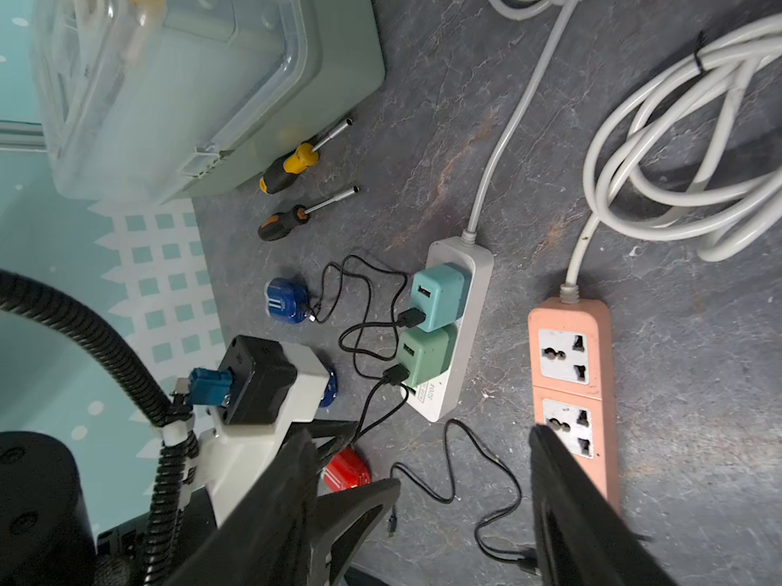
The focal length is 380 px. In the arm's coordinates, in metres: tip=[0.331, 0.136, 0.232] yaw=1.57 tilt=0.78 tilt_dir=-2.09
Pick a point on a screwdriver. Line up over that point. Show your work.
Screwdriver: at (289, 166)
Where the gripper would land: (628, 302)
Offset right in the picture ≈ -0.375 m
Offset up in the picture ≈ 0.108 m
Picture right, in the arm's axes = (cos(yaw), sin(yaw)) = (cos(1.57), sin(1.57)) = (0.001, 1.000)
Picture up, in the arm's axes = (-sin(yaw), cos(yaw)) = (-1.000, 0.001)
Move = offset right × picture right + offset up × picture up = -0.375 × (0.001, 1.000) + 0.108 × (-1.000, 0.001) = (-0.108, -0.375) m
Goal = tip + move = (0.331, 0.136) + (-0.108, -0.375) = (0.223, -0.239) m
Length of the move = √((-0.108)² + (-0.375)²) = 0.390 m
Lined up before moving (within 0.02 m)? 0.390 ≥ 0.02, so no
